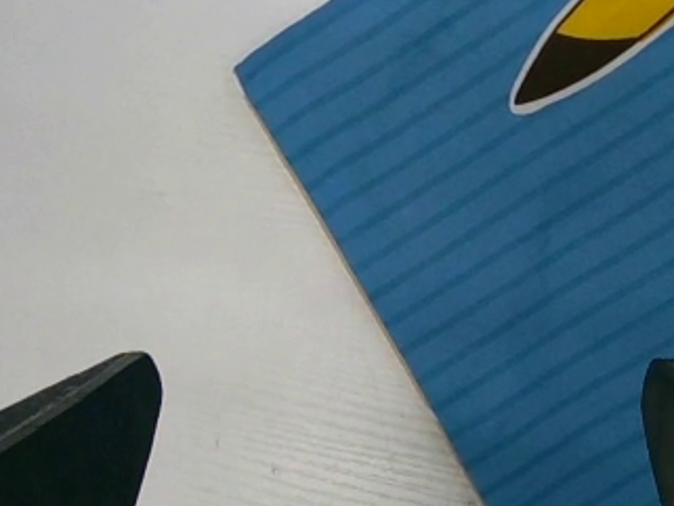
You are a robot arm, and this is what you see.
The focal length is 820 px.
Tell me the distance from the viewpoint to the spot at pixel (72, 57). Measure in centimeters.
33.4 centimeters
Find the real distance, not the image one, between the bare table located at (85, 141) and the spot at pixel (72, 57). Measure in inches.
1.3 inches
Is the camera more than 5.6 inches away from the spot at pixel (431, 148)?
Yes
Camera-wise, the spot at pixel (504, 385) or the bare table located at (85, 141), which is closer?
The spot at pixel (504, 385)
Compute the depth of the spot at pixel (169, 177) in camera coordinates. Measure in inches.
12.7 inches
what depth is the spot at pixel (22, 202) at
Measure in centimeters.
33.8 centimeters
